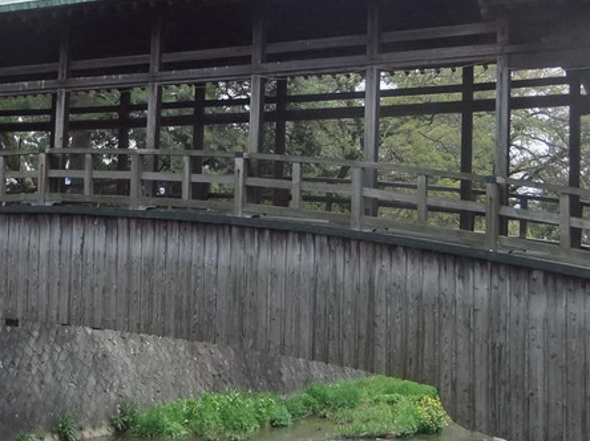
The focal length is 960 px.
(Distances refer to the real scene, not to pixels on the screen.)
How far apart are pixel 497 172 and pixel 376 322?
1812mm

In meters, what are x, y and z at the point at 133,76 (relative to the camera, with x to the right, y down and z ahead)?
(-1.96, -1.75, 11.50)

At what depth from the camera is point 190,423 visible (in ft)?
72.5

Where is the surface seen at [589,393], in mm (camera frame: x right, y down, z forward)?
(2405, 1413, 8119)

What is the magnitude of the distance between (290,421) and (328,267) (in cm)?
1483

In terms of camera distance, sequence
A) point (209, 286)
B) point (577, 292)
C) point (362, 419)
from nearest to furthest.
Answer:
point (577, 292) → point (209, 286) → point (362, 419)

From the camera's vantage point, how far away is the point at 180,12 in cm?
1128

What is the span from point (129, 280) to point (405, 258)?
331 cm

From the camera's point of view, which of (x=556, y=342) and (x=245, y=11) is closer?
(x=556, y=342)

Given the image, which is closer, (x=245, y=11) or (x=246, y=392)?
(x=245, y=11)

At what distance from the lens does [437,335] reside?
8832mm

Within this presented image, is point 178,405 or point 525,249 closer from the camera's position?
point 525,249

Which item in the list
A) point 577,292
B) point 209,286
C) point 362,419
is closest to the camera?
point 577,292

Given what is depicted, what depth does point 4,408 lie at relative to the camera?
19.9 meters

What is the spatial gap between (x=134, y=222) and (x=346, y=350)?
2917 mm

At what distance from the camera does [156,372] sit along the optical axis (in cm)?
2363

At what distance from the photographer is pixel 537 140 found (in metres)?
24.7

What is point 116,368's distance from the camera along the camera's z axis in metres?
22.5

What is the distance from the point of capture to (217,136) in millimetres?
22390

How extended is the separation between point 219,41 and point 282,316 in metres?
5.02

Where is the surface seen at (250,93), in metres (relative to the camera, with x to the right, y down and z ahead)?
(-0.50, -1.40, 10.51)

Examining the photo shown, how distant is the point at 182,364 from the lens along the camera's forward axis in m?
24.5

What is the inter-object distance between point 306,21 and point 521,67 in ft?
11.4
